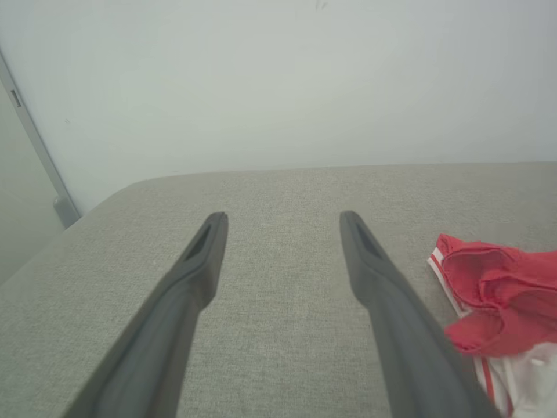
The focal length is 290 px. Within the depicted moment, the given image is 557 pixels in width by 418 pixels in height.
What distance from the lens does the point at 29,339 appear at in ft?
0.847

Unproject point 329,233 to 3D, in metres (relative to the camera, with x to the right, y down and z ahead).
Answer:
(0.058, 0.027, 0.321)

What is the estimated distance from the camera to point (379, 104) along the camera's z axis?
23.25 inches

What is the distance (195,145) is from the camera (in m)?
0.713

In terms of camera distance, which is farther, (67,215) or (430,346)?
(67,215)

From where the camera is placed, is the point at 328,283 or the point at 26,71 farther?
the point at 26,71

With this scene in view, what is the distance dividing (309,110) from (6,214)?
767 millimetres

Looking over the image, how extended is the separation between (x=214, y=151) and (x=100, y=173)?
0.355m

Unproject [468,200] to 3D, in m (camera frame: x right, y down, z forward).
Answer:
(0.242, -0.011, 0.344)

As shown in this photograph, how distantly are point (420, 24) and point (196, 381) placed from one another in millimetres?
649

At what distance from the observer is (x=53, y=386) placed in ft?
0.717

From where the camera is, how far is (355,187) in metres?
0.406

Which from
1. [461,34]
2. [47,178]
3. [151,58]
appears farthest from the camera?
[47,178]

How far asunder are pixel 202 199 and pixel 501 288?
1.224 ft

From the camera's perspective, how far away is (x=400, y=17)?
503 millimetres

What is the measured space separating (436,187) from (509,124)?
1.223 feet

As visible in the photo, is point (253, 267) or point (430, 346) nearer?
point (430, 346)

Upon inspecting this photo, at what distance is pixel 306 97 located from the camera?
607mm

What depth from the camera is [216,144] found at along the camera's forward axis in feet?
2.300

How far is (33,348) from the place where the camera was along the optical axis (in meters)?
0.249

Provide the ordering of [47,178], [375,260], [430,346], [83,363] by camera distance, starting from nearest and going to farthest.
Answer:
[430,346], [375,260], [83,363], [47,178]

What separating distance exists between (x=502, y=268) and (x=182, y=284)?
22.0 cm

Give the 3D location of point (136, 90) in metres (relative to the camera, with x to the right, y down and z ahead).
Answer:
(-0.327, -0.274, 0.661)
